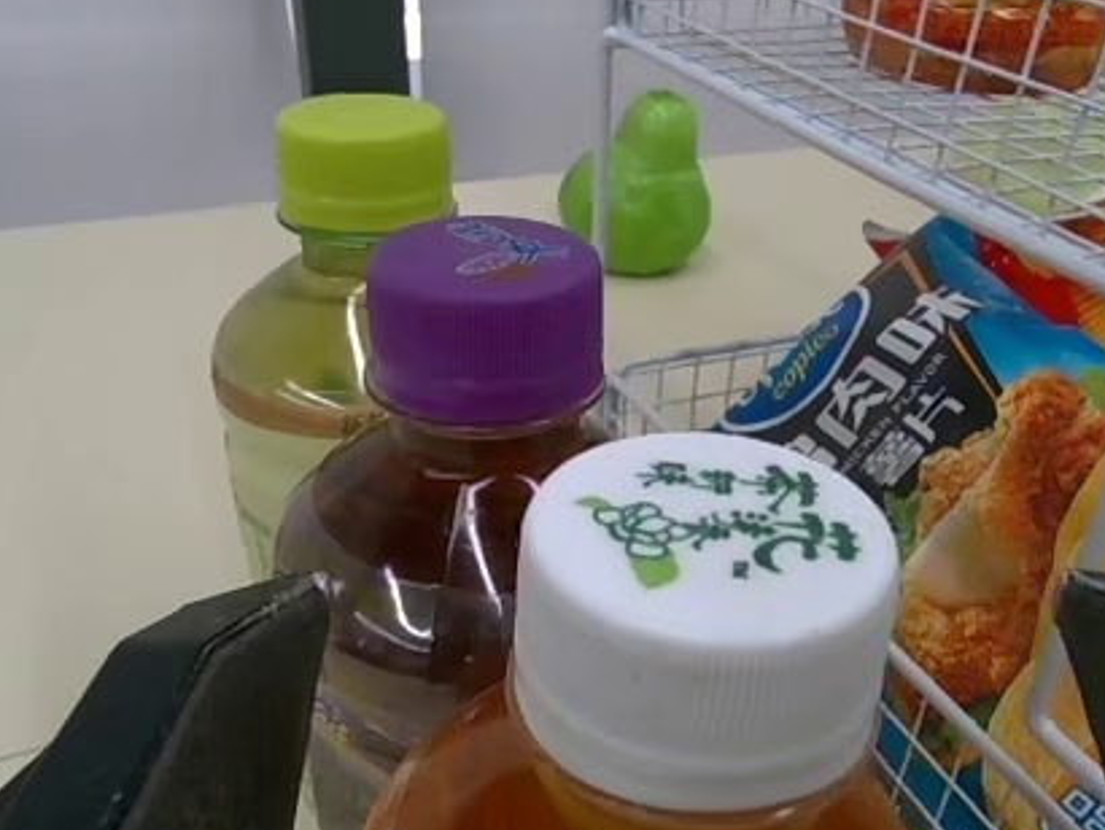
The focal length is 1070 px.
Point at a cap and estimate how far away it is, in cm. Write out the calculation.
Location: (707, 578)
Opposite edges: (518, 611), (887, 634)
Span in pixels = √((887 - 518)² + (634 - 611)²) = 370 px
Real span ≈ 2.9 cm
Depth = focal length · real span / span in pixels = 1070 · 2.9 / 370 = 8.4 cm
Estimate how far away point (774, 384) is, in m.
0.293
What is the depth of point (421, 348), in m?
0.137
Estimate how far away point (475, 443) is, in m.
0.143
